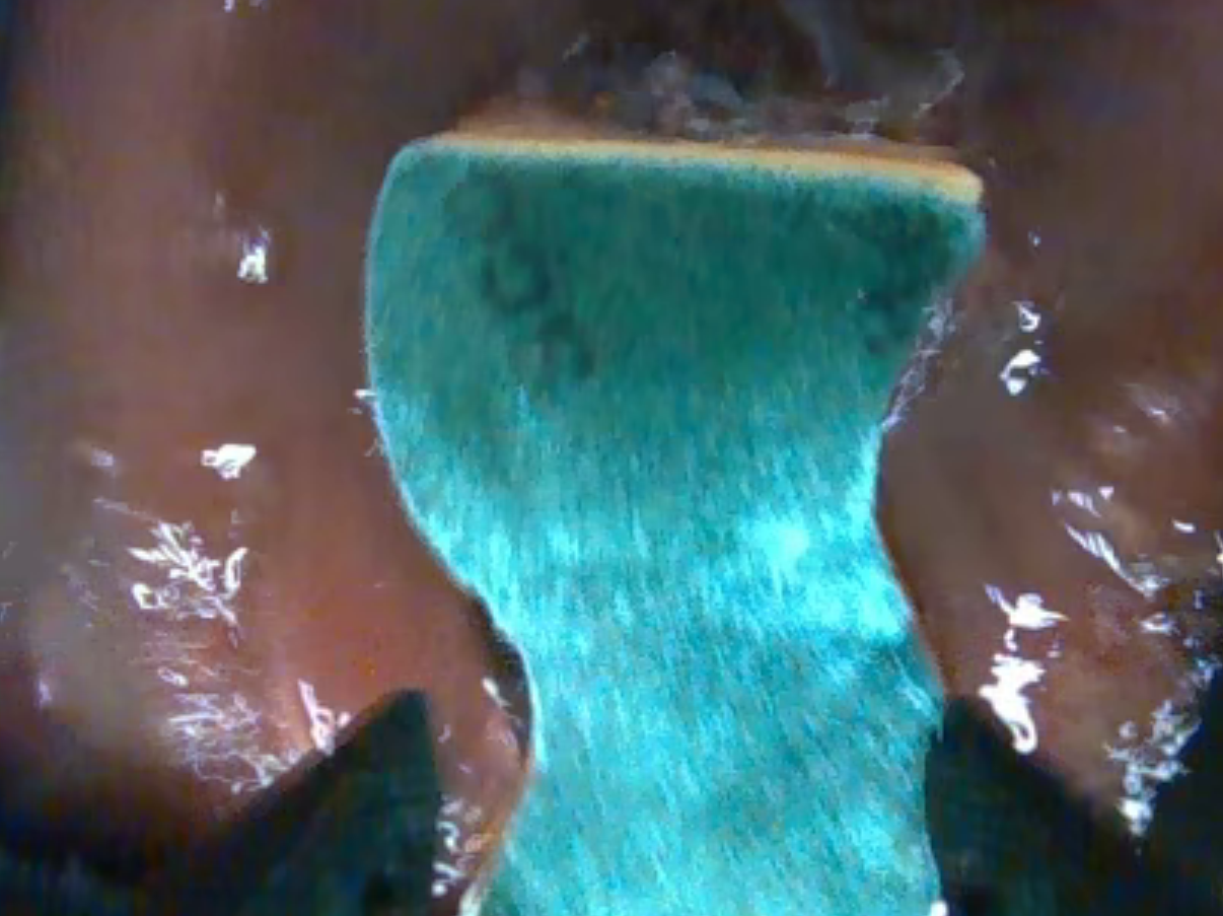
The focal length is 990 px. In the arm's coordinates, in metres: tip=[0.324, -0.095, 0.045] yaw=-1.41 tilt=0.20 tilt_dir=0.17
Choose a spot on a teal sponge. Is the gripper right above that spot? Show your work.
Teal sponge: at (646, 308)
Spot straight below the gripper: (678, 665)
Gap right in the picture ≈ -0.002 m
Gap up in the picture ≈ 0.041 m
Picture right, in the arm's axes = (cos(yaw), sin(yaw)) = (cos(-1.41), sin(-1.41)) = (0.160, -0.987)
Picture up, in the arm's axes = (-sin(yaw), cos(yaw)) = (0.987, 0.160)
Move = gap right × picture right + gap up × picture up = -0.002 × (0.160, -0.987) + 0.041 × (0.987, 0.160) = (0.040, 0.009) m
Goal = tip + move = (0.324, -0.095) + (0.040, 0.009) = (0.364, -0.086) m
Length of the move = √(0.040² + 0.009²) = 0.041 m
Lined up (within 0.02 m)? 0.041 ≥ 0.02, so no
